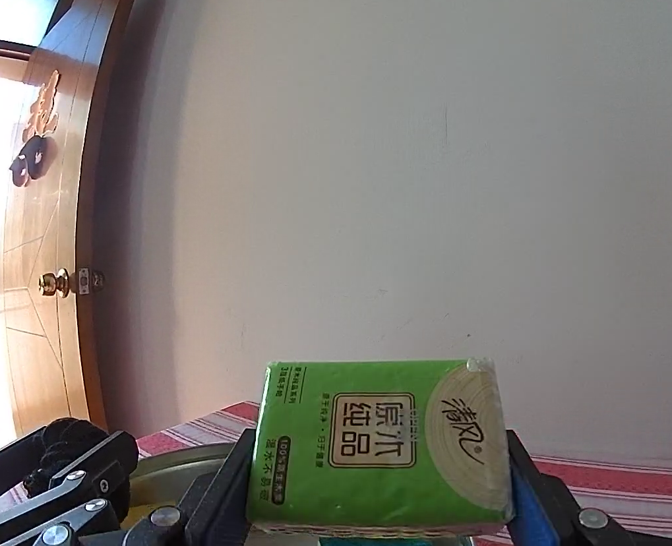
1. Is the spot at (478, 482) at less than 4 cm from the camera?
No
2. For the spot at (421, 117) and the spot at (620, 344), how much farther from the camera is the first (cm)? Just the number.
13.1
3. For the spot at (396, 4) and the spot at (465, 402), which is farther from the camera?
spot at (396, 4)
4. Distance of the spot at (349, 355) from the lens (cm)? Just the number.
55.1
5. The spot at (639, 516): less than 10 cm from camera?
No
